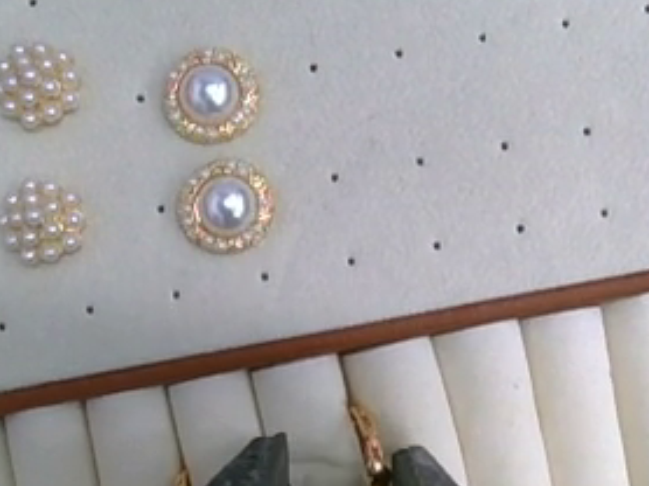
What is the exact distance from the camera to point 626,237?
153 mm

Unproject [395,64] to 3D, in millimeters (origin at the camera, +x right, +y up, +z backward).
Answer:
(12, 29, -156)

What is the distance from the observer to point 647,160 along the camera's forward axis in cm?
15.4

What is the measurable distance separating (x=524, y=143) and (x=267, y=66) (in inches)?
1.75

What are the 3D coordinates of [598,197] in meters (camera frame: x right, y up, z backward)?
(0.046, 0.007, -0.154)

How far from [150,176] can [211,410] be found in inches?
1.56

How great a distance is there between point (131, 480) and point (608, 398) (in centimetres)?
8.1

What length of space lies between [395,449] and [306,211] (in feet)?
0.139

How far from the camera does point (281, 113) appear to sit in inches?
6.07

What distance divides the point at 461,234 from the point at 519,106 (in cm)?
2.4

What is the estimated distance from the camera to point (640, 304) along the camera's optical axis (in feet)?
0.503

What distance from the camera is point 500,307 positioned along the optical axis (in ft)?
0.495

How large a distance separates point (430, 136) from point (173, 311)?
5.1cm

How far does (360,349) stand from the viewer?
0.152m

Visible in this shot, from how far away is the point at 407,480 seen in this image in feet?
0.407

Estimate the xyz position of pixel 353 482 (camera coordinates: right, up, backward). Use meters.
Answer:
(0.005, -0.040, -0.150)

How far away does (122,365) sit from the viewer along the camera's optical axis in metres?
0.149

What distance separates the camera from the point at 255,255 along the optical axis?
15.2 centimetres
